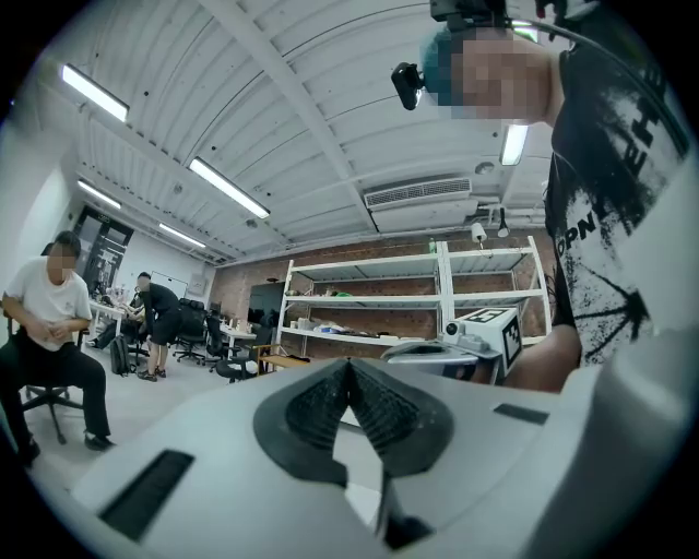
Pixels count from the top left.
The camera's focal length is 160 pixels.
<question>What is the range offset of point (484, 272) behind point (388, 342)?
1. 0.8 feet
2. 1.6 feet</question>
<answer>1.</answer>
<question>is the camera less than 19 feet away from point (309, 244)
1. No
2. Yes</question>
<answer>2.</answer>
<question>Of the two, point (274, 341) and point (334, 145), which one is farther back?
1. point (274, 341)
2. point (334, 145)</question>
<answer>1.</answer>
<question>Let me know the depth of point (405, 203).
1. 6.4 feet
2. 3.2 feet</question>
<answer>1.</answer>
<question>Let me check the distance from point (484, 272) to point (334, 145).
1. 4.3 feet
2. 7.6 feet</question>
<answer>2.</answer>
